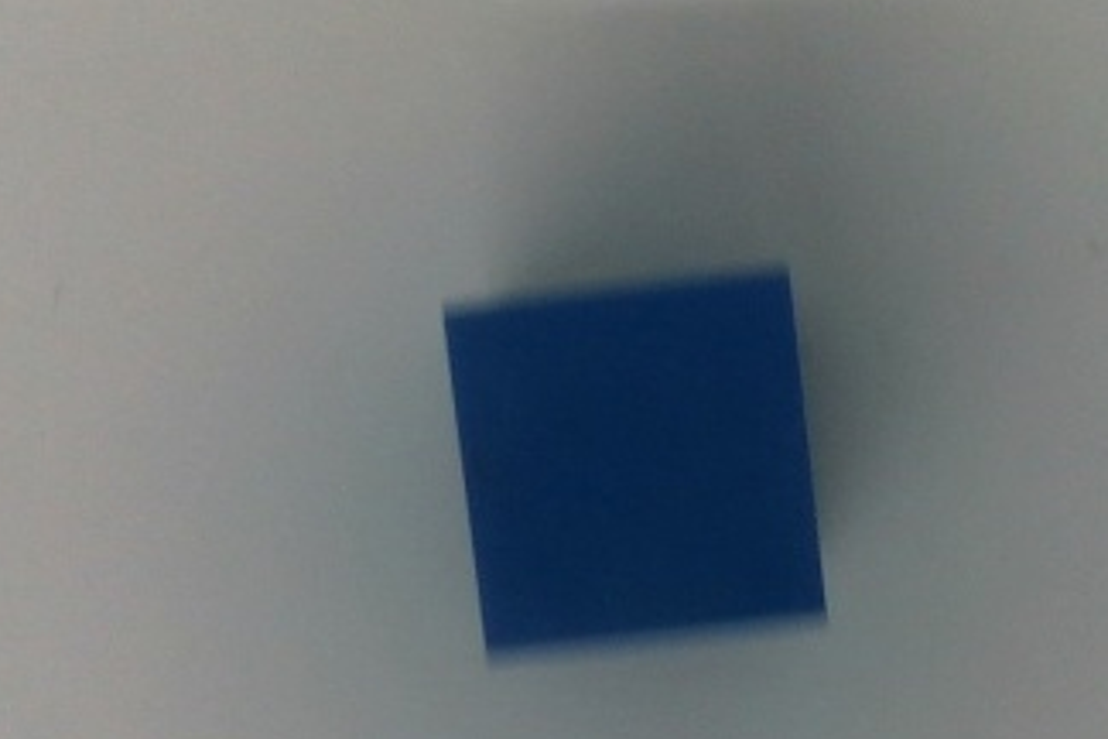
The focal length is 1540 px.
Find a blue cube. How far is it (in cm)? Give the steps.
Position in the image: (630, 384)
Endpoints: (615, 291), (655, 631)
Size in pixels = sqrt((655 - 615)**2 + (631 - 291)**2) = 342 px
Real size ~ 4.8 cm
Depth = focal length * real size / size in pixels = 1540 * 4.8 / 342 = 21.6 cm
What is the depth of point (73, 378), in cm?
26.6
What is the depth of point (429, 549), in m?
0.27
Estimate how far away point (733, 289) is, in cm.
21.5
